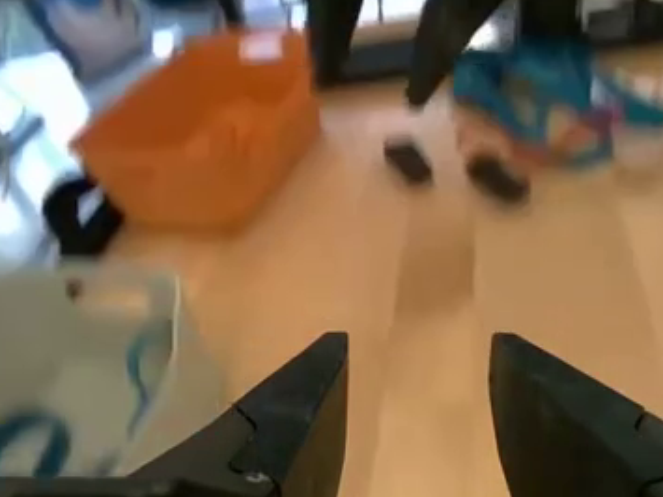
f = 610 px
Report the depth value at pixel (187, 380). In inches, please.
11.8 in
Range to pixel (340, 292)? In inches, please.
14.9 in
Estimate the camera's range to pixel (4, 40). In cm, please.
356.4 cm
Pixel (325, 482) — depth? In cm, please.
8.0 cm
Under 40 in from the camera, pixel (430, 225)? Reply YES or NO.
YES
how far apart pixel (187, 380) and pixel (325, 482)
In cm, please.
23.3 cm
